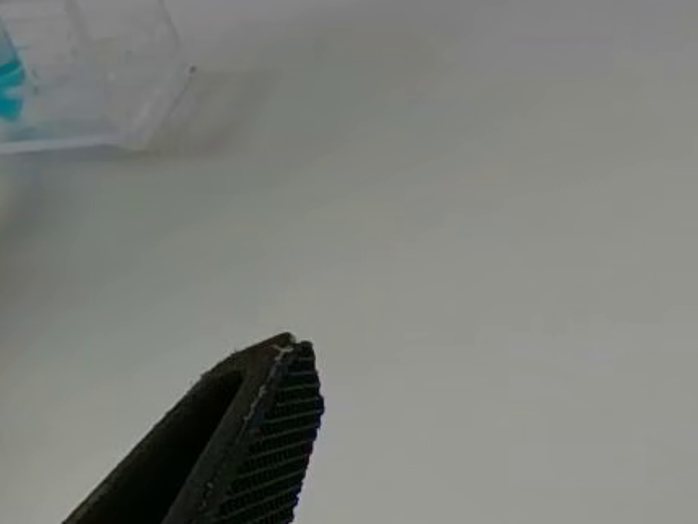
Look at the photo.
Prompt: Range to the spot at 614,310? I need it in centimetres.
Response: 36.8 centimetres

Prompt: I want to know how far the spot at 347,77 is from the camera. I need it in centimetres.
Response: 56.5 centimetres

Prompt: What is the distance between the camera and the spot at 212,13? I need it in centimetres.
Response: 67.2 centimetres

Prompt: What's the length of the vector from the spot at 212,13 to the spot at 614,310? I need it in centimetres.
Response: 38.0 centimetres

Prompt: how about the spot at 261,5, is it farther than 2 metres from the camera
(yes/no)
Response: no

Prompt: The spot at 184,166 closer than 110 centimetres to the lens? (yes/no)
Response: yes

